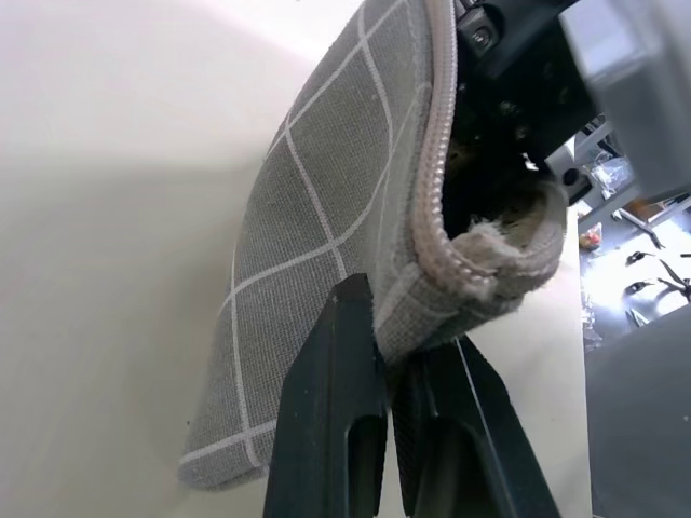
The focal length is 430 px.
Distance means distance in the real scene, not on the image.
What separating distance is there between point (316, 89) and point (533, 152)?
73 mm

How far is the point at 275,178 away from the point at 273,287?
0.03 metres

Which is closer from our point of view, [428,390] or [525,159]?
[428,390]

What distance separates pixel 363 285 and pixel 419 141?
0.091ft

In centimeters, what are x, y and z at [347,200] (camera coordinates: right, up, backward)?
(0.0, 1.6, -11.4)

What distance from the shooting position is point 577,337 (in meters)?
0.30

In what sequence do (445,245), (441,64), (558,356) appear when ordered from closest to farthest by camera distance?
1. (445,245)
2. (441,64)
3. (558,356)

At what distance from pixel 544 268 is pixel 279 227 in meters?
0.08

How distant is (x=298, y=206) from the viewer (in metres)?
0.12

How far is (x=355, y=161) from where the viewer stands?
11.3cm

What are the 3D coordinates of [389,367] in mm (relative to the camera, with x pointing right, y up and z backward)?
(7, -17, -67)

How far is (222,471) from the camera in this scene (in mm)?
109

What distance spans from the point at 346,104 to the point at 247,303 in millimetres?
63

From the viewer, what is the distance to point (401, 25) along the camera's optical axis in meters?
0.10

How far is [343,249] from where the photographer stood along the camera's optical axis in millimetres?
111

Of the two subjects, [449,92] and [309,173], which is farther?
[309,173]

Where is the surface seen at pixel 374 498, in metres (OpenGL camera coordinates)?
(0.004, -0.036, -0.064)

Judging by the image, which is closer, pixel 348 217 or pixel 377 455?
pixel 377 455

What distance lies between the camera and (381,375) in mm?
61

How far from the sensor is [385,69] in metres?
0.10

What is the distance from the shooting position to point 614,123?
92 millimetres

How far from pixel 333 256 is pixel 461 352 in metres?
0.05

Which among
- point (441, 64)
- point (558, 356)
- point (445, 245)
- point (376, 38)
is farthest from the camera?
point (558, 356)
